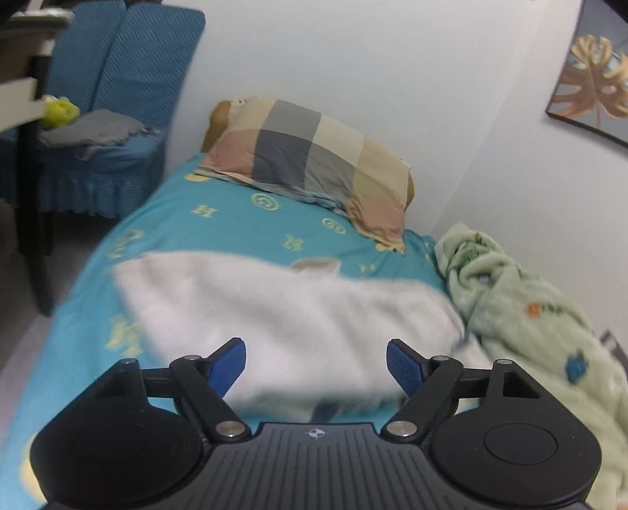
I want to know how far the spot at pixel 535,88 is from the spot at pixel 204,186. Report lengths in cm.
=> ~131.3 centimeters
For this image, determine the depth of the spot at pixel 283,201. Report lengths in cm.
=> ~80.9 centimeters
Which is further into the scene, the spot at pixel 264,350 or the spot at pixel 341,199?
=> The spot at pixel 341,199
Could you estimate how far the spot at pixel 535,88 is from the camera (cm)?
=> ~76.6 centimeters
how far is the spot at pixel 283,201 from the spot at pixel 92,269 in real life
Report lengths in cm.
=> ~55.0 centimeters
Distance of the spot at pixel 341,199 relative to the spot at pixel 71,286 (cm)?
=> ~95.0 centimeters
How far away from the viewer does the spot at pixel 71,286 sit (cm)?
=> ~72.2 centimeters
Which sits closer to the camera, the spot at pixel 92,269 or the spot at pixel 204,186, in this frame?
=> The spot at pixel 92,269
